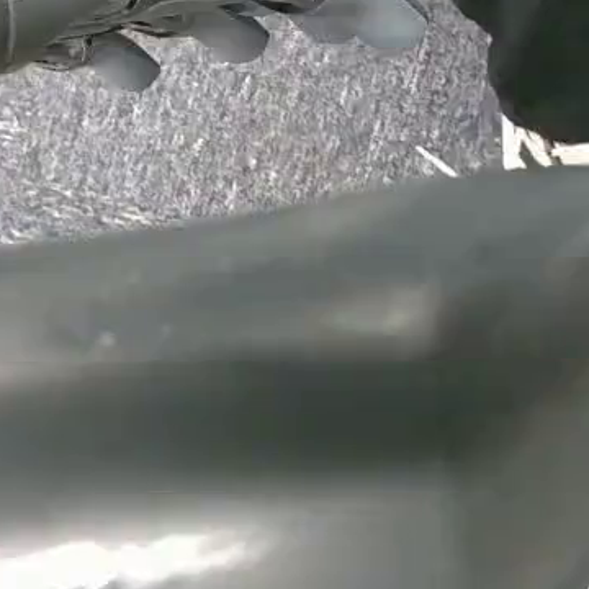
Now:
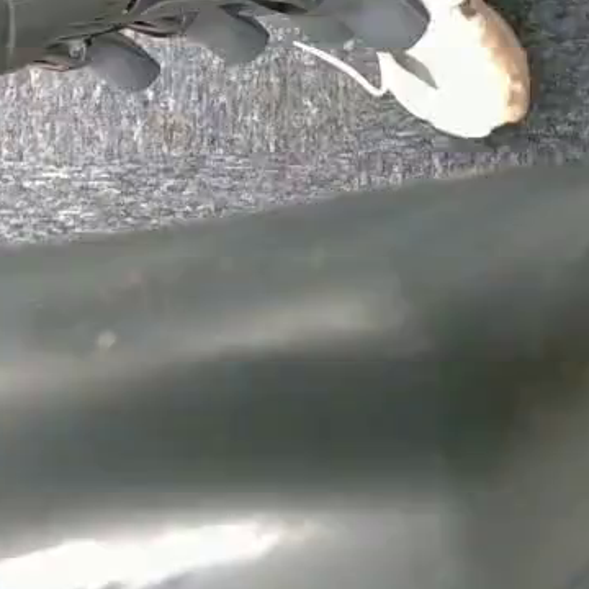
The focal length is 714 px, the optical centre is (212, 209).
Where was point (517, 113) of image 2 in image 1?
out of view
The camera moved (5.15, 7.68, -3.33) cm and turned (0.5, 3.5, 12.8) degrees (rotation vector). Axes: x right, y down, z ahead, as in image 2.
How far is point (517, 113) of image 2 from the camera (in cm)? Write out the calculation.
Same point in image 1: out of view, so can't triangulate
Depth ≈ 58.6 cm
